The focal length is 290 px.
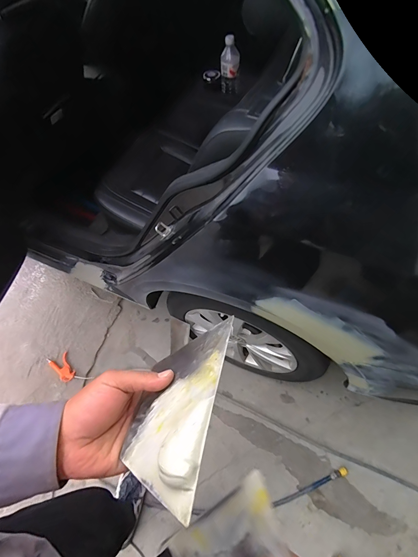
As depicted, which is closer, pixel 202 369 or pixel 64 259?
pixel 202 369

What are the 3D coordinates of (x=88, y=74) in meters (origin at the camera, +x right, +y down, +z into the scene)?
(-0.557, -0.942, 1.349)

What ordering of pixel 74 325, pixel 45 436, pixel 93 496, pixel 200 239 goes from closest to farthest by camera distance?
pixel 45 436
pixel 200 239
pixel 93 496
pixel 74 325

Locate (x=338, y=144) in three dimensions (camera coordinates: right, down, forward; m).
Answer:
(0.202, -0.210, 0.457)

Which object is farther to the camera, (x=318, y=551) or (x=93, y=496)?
(x=318, y=551)

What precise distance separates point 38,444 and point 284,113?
574mm

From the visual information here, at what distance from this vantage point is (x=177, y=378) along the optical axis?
30.5 centimetres

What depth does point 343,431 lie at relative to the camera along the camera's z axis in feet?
3.865

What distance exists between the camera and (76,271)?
1325mm

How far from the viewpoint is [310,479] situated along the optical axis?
3.626 ft

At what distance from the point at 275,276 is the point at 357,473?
977mm

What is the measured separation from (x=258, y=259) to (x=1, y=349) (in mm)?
1443

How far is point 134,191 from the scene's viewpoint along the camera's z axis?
3.993 ft

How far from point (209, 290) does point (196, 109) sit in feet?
3.173

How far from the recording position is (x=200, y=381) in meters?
0.281

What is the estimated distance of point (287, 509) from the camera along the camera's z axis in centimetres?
106.0

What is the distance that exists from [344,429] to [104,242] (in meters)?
1.268

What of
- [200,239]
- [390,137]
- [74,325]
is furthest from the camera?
[74,325]

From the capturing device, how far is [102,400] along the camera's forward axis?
0.898 ft

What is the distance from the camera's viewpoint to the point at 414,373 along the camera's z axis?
69.0 cm

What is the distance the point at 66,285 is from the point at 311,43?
5.070 feet

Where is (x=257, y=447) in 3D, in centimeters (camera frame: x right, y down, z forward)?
(19.4, 67.7, 117.2)

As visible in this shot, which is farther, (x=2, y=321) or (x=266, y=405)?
(x=2, y=321)
